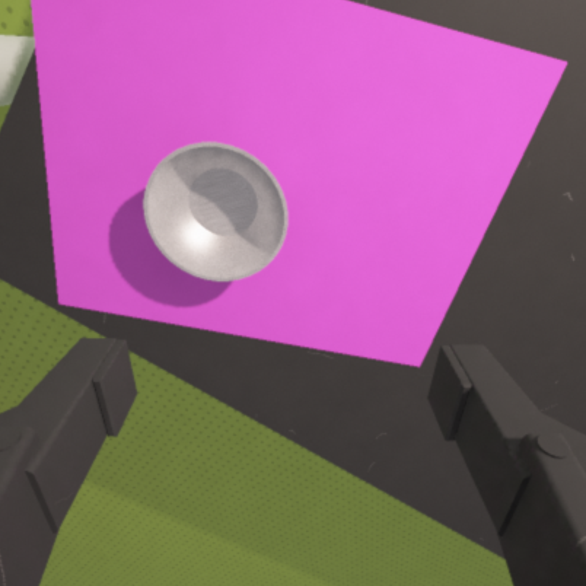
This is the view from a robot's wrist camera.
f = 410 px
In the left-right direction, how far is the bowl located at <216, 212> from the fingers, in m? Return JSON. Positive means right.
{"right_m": -0.065}
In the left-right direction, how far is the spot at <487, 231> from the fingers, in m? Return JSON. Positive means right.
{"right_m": 0.186}
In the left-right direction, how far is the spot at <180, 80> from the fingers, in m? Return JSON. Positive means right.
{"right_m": -0.084}
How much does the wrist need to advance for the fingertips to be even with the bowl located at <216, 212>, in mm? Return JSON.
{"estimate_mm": 287}
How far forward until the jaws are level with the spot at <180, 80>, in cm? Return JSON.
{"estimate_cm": 28.8}
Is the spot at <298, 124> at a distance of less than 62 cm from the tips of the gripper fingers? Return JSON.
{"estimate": true}
